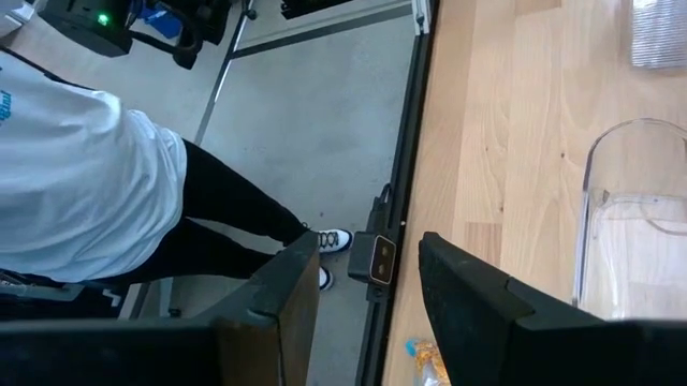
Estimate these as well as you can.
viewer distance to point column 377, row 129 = 1548 mm
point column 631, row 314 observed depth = 269 mm
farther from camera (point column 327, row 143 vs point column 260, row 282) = point column 327, row 143
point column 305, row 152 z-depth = 1725 mm
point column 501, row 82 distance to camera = 396 mm
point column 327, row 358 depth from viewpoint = 1157 mm
